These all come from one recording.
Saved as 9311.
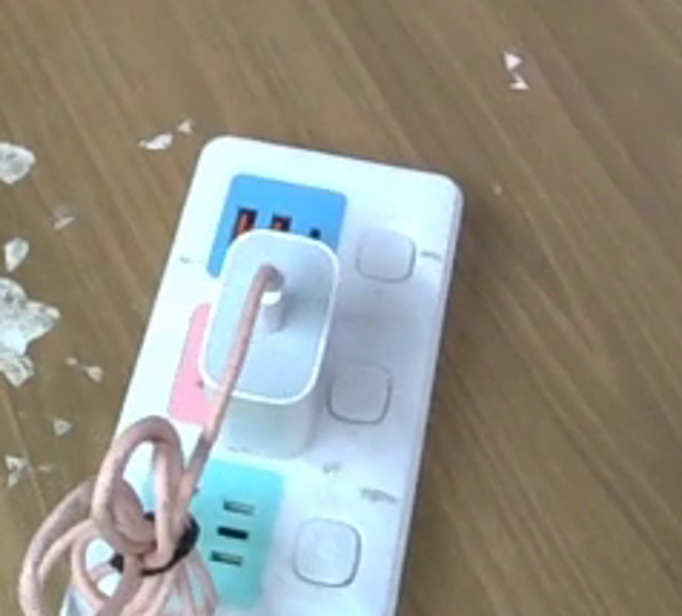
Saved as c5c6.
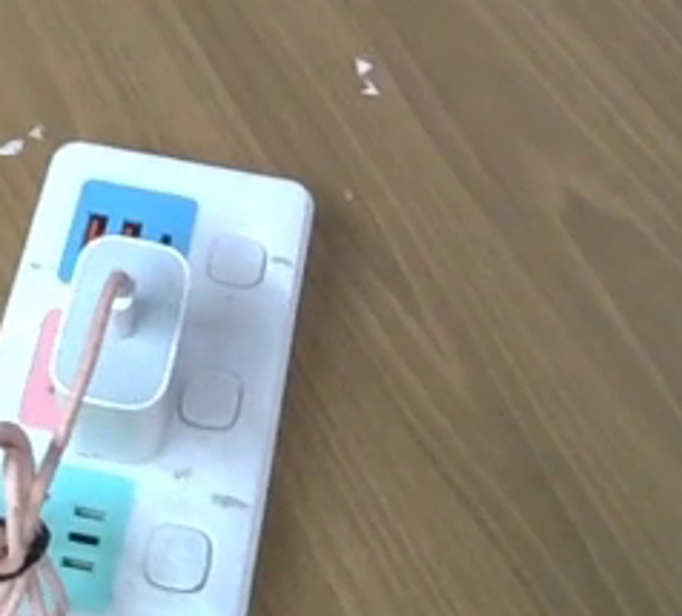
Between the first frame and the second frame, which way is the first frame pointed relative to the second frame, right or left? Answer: left
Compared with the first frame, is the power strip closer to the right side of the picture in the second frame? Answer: no
